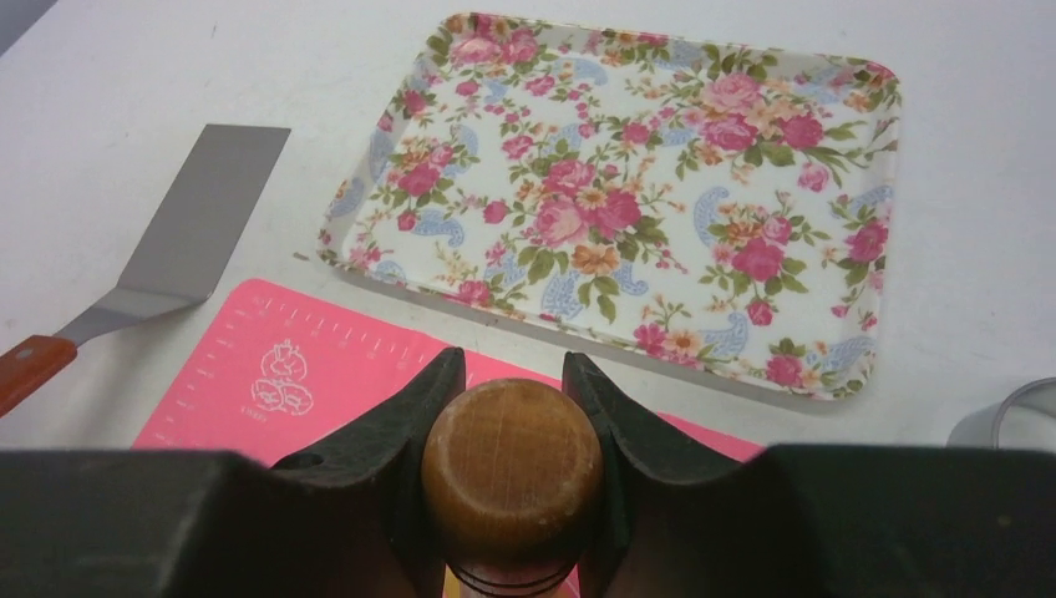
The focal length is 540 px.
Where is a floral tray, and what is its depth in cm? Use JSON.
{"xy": [618, 183], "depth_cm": 31.3}
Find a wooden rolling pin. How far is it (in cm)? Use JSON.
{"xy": [511, 461], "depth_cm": 7.9}
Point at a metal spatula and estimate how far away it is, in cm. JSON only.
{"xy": [169, 277], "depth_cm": 33.5}
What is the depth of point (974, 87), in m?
0.311
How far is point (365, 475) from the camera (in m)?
0.064
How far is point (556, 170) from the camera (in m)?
0.323
